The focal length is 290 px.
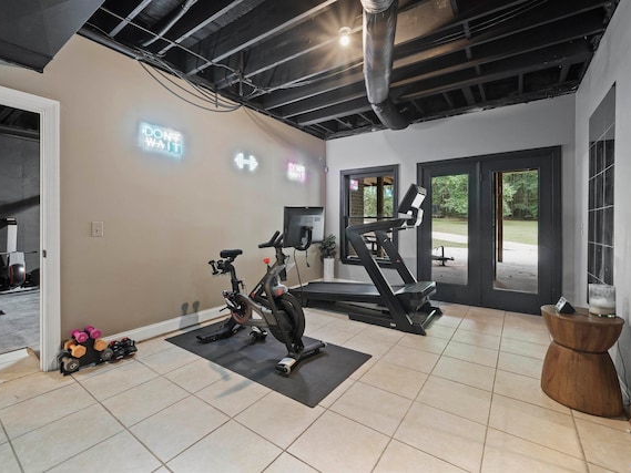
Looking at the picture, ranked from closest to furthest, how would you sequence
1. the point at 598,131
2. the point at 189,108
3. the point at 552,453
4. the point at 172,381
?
1. the point at 552,453
2. the point at 172,381
3. the point at 598,131
4. the point at 189,108

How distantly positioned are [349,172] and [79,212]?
454 cm

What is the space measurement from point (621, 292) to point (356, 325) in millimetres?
2506

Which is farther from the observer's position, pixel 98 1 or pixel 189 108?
pixel 189 108

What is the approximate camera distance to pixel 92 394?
222 cm

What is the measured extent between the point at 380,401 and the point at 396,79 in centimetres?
381

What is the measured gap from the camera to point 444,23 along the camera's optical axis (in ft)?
8.67

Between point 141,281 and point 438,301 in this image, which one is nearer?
point 141,281

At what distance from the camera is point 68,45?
270cm

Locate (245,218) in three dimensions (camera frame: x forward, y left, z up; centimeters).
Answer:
(447, 107, 27)

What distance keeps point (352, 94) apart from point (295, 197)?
2.02 m

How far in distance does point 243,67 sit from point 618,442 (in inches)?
182

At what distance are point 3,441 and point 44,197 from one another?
6.11 ft

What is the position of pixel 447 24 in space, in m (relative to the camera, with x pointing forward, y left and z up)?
(2.64, -1.17, 1.88)

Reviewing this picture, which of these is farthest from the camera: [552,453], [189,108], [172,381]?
[189,108]

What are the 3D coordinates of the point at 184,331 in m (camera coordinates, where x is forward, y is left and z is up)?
(3.52, 1.58, -1.15)

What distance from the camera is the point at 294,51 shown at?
124 inches

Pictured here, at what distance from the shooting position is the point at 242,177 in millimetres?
4415

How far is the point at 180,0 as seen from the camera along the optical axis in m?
2.62

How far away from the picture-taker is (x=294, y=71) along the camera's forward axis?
12.4 ft

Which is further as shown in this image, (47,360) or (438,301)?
(438,301)

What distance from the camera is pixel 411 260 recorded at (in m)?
5.34

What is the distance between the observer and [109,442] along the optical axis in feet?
5.69
